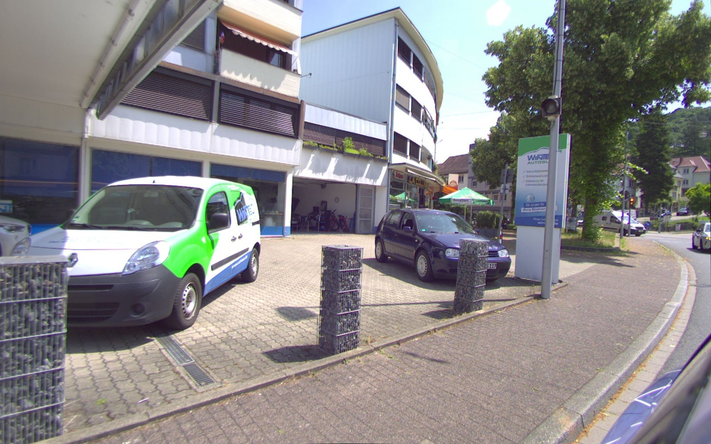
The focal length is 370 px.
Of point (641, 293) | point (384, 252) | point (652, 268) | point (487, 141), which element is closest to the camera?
point (641, 293)

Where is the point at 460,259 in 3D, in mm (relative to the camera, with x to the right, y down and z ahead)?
(1555, 567, 5234)

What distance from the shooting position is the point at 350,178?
1863cm

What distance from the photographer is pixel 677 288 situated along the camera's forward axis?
786 cm

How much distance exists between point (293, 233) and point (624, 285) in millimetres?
12550

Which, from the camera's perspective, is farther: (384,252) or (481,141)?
(481,141)

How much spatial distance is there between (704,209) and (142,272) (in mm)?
75074

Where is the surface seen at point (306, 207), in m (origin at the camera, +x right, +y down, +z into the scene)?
(-2.86, -0.62, 23.72)

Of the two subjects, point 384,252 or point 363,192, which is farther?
point 363,192

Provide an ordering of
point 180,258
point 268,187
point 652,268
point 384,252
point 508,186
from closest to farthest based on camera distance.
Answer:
point 180,258, point 508,186, point 384,252, point 652,268, point 268,187

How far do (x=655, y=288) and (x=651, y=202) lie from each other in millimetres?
88566

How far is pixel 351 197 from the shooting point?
2170 centimetres

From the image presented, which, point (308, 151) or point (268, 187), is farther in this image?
point (268, 187)

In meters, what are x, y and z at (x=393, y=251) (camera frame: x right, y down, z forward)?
(1.04, 0.80, 8.97)

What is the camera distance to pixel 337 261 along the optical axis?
9459mm

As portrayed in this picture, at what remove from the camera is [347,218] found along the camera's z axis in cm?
2186

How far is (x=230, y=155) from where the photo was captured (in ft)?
45.6

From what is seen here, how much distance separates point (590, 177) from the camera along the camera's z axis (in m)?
17.1

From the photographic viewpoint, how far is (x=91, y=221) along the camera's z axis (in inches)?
181

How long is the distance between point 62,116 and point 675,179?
317 ft

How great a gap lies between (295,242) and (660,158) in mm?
89147

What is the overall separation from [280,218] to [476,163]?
31936mm

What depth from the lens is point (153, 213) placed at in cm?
568
